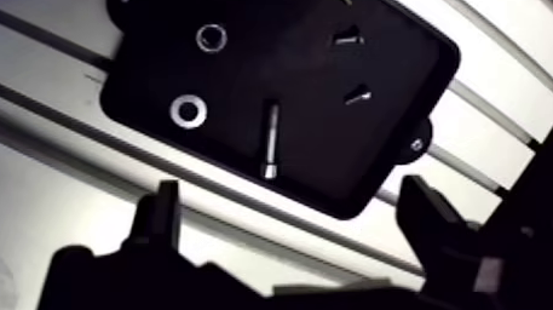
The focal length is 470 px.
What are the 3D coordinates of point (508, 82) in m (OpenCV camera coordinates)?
(0.182, -0.053, 0.325)

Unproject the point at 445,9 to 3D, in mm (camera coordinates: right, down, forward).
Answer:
(119, -97, 293)

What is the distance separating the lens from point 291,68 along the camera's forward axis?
0.29m

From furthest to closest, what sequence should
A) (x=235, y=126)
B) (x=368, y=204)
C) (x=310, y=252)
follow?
(x=310, y=252), (x=368, y=204), (x=235, y=126)

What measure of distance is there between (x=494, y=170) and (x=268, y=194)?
0.19 metres

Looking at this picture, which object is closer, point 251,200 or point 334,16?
point 334,16

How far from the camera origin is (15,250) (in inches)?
12.66

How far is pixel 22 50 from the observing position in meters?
0.27

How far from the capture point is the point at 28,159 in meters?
0.29

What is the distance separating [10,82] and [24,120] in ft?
0.10

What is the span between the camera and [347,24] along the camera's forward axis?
28.7 centimetres

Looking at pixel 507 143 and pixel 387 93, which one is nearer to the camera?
pixel 387 93

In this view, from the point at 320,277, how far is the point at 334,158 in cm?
10.8

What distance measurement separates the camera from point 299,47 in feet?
0.95

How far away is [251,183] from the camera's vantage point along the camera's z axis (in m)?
0.33

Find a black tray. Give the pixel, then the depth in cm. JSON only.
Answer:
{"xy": [147, 68], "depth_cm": 28.1}

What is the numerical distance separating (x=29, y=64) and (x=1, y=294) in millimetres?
211

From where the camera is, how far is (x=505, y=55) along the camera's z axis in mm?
314
